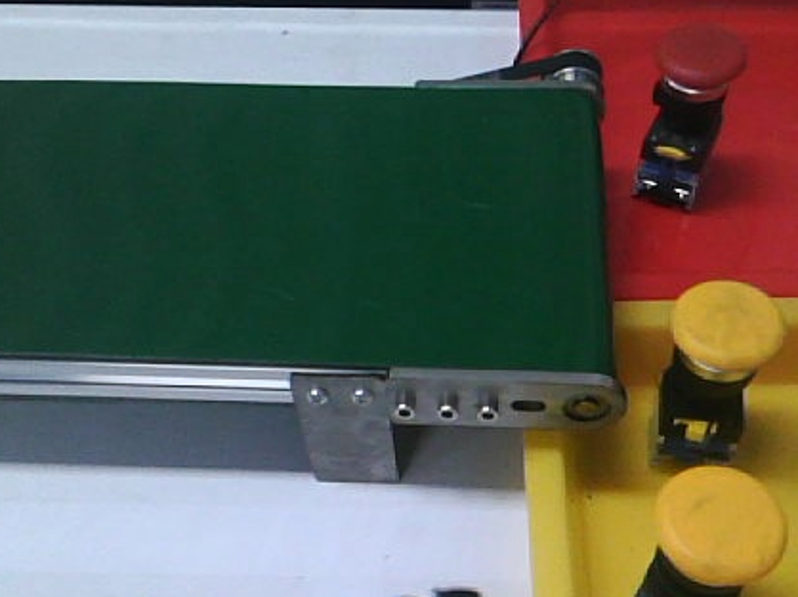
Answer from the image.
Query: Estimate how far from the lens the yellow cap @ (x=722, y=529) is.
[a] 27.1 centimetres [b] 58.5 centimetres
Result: a
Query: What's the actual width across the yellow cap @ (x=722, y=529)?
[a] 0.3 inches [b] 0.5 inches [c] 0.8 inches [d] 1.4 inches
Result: d
